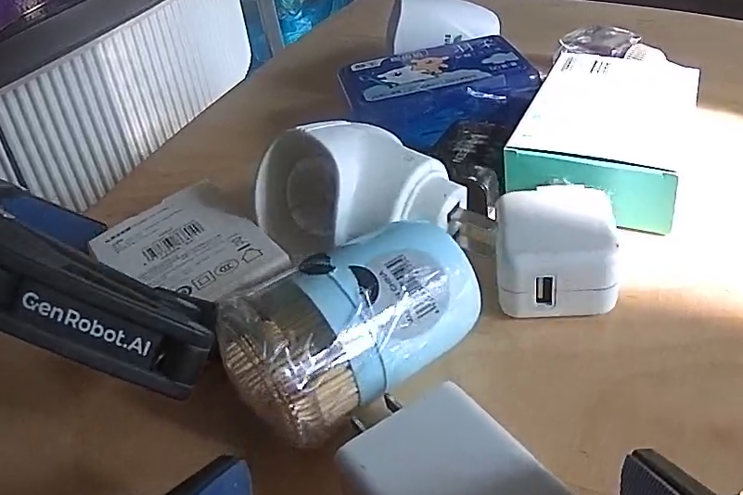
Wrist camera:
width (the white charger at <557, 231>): 3.9 cm
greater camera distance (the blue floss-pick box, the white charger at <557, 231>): the blue floss-pick box
